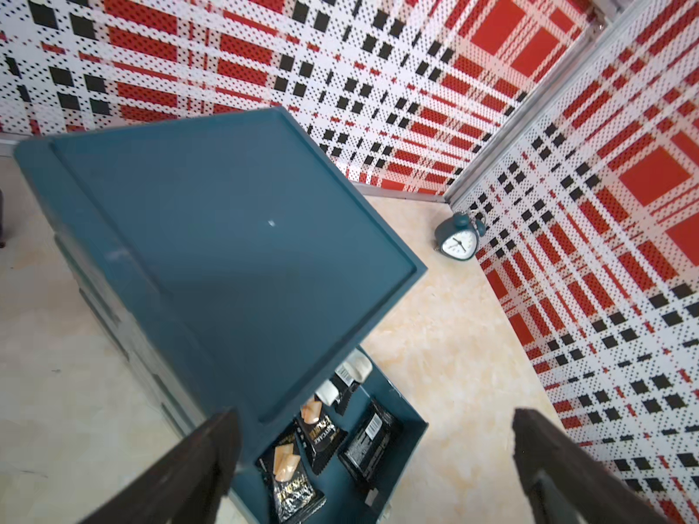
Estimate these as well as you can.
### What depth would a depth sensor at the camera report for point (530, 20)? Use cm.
47.3 cm or so.

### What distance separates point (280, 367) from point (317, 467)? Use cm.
22.6 cm

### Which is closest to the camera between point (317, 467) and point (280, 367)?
Point (280, 367) is nearer the lens.

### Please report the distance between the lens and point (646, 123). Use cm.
Roughly 46.9 cm from the viewpoint.

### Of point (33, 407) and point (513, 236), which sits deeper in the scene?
The farther one is point (513, 236).

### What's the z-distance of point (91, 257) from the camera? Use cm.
Looks like 16.0 cm.

